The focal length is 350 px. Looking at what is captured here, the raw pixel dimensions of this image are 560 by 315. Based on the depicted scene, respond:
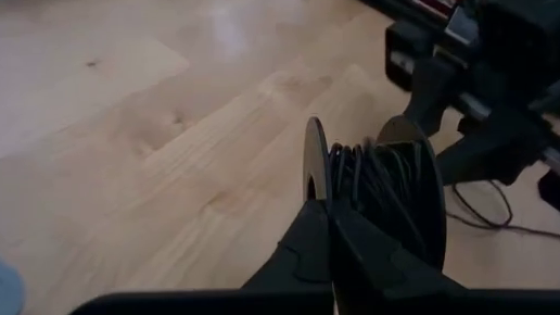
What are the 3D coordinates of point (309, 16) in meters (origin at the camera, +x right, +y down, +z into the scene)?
(0.036, -0.167, 0.415)

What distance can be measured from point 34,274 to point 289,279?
0.426 feet

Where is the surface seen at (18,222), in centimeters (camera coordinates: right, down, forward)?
(-11.0, 2.7, 15.4)

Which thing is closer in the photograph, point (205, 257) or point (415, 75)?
point (205, 257)

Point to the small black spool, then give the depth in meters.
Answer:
(378, 192), 0.114 meters

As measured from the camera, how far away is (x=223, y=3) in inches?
14.24

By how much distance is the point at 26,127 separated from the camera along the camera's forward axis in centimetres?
18.7

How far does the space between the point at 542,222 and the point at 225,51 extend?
304 mm

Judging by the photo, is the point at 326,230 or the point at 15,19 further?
the point at 15,19

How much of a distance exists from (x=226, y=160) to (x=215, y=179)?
1.7cm

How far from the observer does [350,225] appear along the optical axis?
8.6 centimetres

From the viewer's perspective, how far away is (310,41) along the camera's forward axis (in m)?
0.37

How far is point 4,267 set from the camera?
4.61 inches

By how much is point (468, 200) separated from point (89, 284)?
0.26 metres

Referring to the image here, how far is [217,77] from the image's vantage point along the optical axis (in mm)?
271

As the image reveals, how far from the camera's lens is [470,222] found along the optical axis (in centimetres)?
25.1

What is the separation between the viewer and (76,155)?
7.30 inches

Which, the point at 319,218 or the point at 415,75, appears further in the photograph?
the point at 415,75
